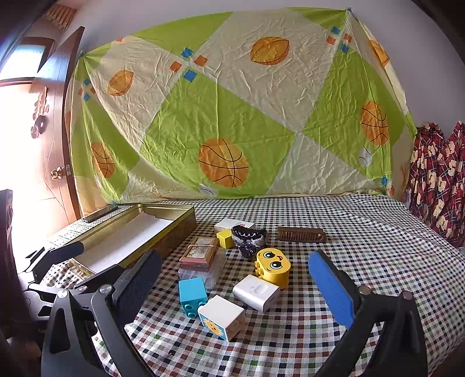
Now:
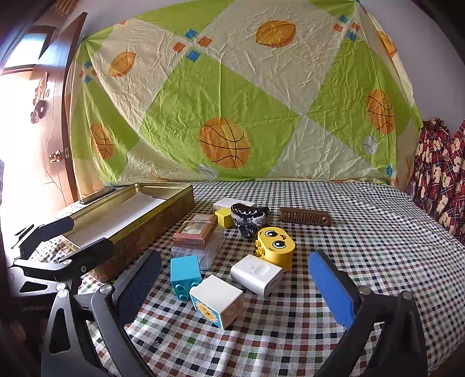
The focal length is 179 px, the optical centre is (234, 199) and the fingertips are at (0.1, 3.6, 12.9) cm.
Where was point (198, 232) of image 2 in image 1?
[202, 256]
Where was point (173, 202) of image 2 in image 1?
[176, 225]
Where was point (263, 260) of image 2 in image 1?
[261, 280]
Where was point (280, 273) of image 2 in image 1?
[278, 291]
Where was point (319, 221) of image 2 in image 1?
[314, 239]
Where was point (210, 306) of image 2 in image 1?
[216, 322]
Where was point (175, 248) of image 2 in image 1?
[181, 270]
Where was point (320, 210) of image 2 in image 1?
[316, 228]
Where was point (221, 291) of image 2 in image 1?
[225, 308]
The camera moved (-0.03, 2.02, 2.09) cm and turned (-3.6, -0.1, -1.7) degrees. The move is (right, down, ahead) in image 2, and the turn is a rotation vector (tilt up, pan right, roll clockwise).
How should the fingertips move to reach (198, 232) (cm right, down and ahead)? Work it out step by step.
In image 1: (202, 256)
Lens distortion: too large to triangulate
Depth by eye ≈ 21.3 cm
Right of the camera = (x − centre x) × depth / focal length = (198 − 234) × 21.3 / 179 = -4.3 cm
Down from the camera = (y − centre y) × depth / focal length = (232 − 199) × 21.3 / 179 = 3.9 cm
Offset = (right, down, depth) − fingertips = (-4.3, 3.9, 21.3) − (0.1, 3.6, 12.9) = (-4.4, 0.3, 8.4) cm
Would closing now pinch that exact spot? no
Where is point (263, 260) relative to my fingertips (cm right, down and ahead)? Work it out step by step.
In image 1: (261, 280)
Lens distortion: small
Without the rotation = (261, 280) rotated by (3.6, 0.1, 1.7) degrees = (258, 268)
Shift in y = 268 − 260 = 8 px, too small to triangulate
Depth by eye ≈ 19.2 cm
Right of the camera ≈ 3.2 cm
Down from the camera ≈ 6.9 cm
Offset = (right, down, depth) − fingertips = (3.2, 6.9, 19.2) − (0.1, 3.6, 12.9) = (3.1, 3.3, 6.3) cm
Would closing now pinch that exact spot? no
